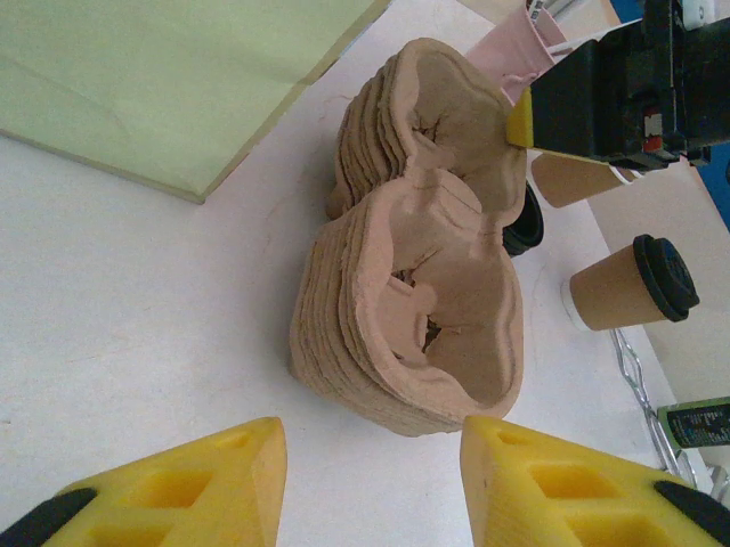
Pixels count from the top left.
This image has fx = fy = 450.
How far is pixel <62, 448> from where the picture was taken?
In this image, the depth of pixel <62, 448> is roughly 16.3 cm.
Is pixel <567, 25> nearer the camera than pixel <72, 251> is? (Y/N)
N
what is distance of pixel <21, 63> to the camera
The camera depth at pixel <21, 63> is 14.7 cm.
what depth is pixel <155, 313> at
The camera's distance to pixel <155, 313> comes out to 20.1 cm.
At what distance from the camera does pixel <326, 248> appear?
The range from the camera to pixel <326, 248> is 20.4 cm.
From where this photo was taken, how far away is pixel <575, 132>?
By my estimate, pixel <575, 132> is 23.3 cm from the camera.
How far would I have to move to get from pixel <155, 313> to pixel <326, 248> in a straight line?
From pixel <155, 313> to pixel <326, 248> it is 8.3 cm.
